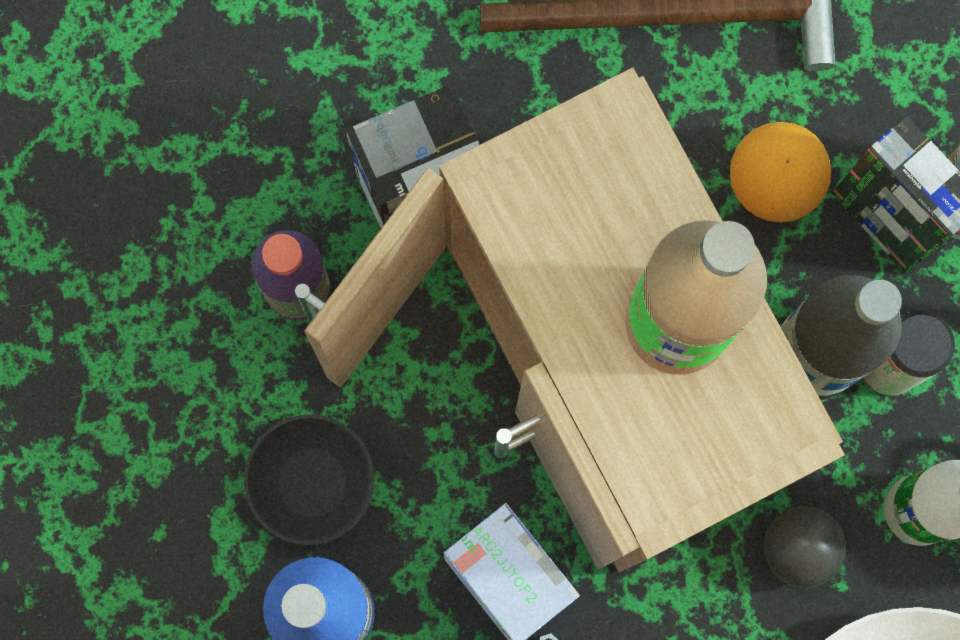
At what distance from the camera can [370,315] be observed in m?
1.724

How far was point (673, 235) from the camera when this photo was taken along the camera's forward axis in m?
1.391

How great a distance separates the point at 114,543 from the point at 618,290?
1.699 feet

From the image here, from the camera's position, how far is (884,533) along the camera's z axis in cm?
184.1

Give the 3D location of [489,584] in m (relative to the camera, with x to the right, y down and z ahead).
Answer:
(0.007, 0.202, 1.682)

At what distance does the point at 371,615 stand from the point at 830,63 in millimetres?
606

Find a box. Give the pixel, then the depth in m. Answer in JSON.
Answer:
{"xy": [510, 575], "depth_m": 1.683}

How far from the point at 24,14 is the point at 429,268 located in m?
0.414

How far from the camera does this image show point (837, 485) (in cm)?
184.6

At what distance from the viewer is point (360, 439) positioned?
1810 mm

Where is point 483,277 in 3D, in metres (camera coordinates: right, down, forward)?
(0.003, -0.036, 1.852)

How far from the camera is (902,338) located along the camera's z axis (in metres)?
1.729

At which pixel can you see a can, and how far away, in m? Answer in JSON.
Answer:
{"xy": [914, 354], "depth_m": 1.728}

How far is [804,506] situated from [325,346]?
44.3 centimetres

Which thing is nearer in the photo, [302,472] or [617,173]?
[617,173]

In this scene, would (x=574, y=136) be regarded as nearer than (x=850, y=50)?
Yes

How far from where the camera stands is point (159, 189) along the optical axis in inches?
73.95

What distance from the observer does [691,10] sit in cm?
188.0

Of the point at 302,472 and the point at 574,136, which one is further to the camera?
the point at 302,472
